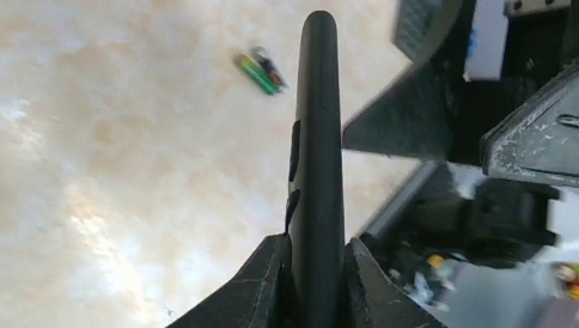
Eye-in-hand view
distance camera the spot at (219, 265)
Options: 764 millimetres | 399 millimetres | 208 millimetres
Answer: 399 millimetres
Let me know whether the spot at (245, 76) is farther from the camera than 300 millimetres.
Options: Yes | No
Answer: Yes
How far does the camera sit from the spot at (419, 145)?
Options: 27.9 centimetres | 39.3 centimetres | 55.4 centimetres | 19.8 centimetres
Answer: 27.9 centimetres
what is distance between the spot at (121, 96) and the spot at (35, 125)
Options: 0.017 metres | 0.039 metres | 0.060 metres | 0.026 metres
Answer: 0.060 metres
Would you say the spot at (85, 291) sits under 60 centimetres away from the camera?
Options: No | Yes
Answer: Yes
